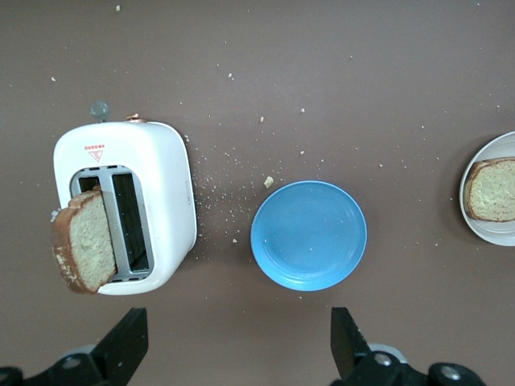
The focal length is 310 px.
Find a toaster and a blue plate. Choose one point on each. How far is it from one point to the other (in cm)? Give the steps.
Toaster: pixel (134, 157), depth ≈ 36.8 cm
Blue plate: pixel (308, 232), depth ≈ 54.9 cm
Gap in the image plane ≈ 25.8 cm
Depth gap = 54.9 − 36.8 = 18.1 cm
Straight-line distance = √(gap in the image plane² + depth gap²) = √(25.8² + 18.1²) = 31.5 cm
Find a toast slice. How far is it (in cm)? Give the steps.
Position in the image: (83, 247)
Edge pixels: (73, 198), (91, 292)
Span in the image = √((91 − 73)² + (292 − 198)²) = 96 px
Actual span ≈ 10.7 cm
Depth = focal length × actual span / span in the image = 310 × 10.7 / 96 = 34.6 cm
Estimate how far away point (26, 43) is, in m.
0.49
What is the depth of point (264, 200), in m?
0.54
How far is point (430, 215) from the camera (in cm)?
54.8
